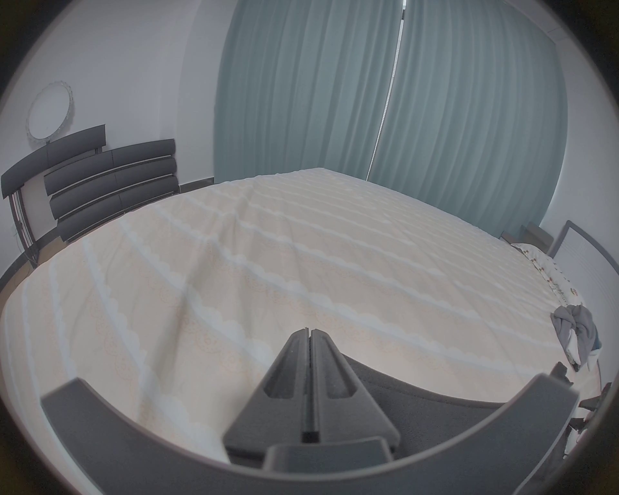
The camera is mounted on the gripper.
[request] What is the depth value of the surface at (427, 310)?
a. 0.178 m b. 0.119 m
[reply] a
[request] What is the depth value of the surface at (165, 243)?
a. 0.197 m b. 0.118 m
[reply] a
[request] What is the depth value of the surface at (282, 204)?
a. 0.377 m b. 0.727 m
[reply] a
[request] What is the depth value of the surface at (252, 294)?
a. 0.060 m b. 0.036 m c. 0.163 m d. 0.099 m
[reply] c
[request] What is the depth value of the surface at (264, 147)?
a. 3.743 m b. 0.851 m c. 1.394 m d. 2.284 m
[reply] c
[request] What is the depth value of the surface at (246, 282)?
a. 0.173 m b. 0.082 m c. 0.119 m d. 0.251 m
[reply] a
